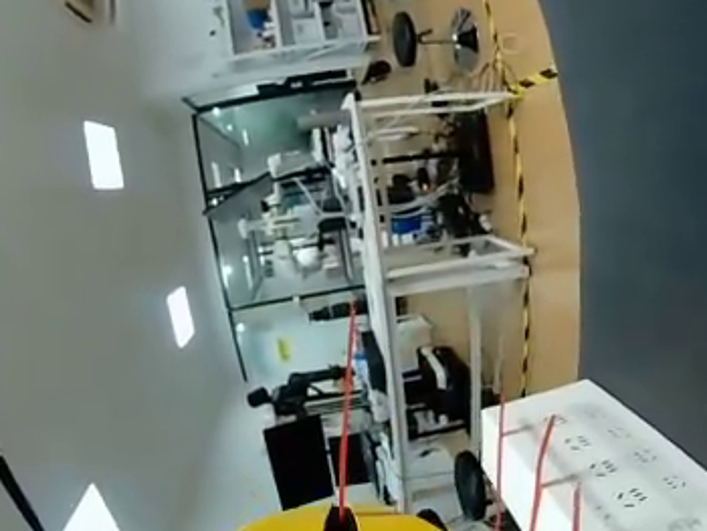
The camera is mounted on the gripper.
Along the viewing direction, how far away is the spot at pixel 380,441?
Maybe 2.27 metres.

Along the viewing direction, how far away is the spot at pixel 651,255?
Maybe 0.24 metres.

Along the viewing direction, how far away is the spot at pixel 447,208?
Maybe 2.77 metres.

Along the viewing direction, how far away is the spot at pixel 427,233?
Maybe 3.16 metres.

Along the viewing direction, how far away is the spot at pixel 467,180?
Maybe 2.31 metres.

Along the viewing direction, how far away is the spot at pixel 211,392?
Maybe 4.96 metres.

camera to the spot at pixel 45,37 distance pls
Around 2.12 metres.

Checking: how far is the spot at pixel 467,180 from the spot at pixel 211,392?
About 4.14 metres.

